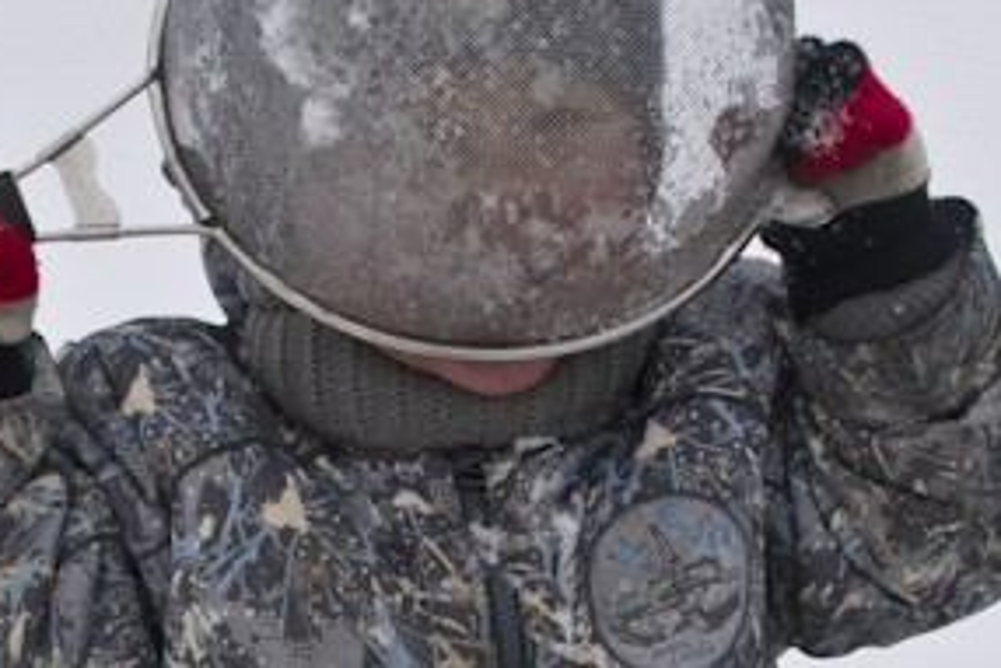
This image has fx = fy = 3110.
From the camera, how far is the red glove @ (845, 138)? 122.4 centimeters
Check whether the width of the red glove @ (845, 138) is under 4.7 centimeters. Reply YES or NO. NO
